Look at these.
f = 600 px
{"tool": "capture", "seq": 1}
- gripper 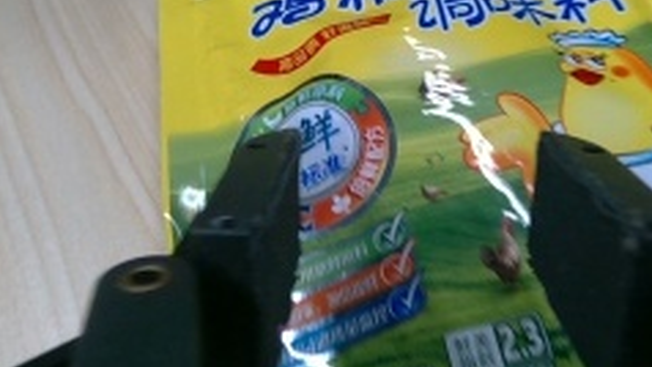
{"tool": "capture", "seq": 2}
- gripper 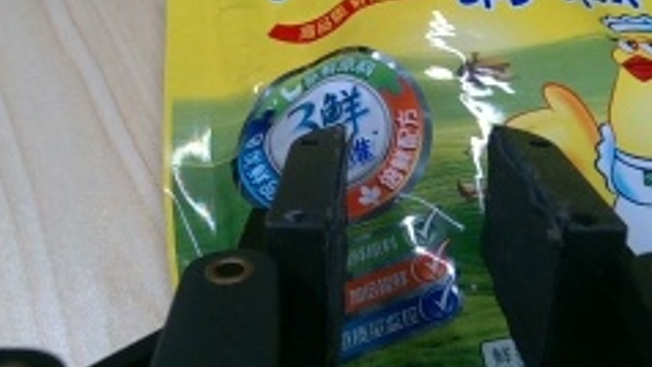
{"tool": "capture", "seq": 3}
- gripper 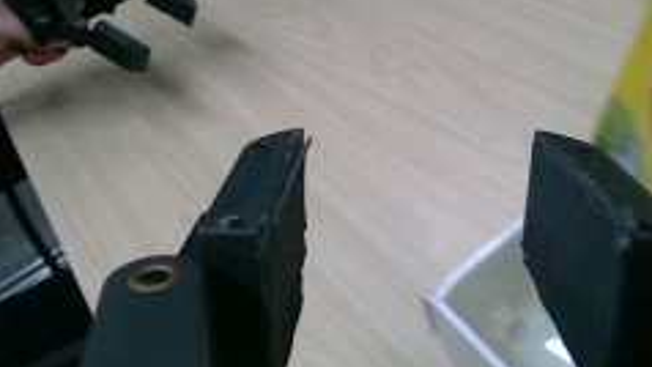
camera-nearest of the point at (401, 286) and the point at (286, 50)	the point at (401, 286)
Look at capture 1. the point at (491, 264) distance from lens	5 inches
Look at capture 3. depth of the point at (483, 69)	15 inches
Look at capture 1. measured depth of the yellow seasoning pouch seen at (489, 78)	5 inches
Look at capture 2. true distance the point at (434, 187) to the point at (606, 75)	2 inches
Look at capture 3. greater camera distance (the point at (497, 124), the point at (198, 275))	the point at (497, 124)
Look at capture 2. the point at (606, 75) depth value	5 inches
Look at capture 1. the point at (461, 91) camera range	5 inches
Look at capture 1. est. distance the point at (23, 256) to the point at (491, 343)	5 inches
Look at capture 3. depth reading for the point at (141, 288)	3 inches
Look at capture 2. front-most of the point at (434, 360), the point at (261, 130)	the point at (434, 360)
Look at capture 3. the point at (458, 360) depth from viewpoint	9 inches
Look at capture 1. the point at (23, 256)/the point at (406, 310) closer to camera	the point at (406, 310)
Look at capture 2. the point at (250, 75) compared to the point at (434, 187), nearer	the point at (434, 187)
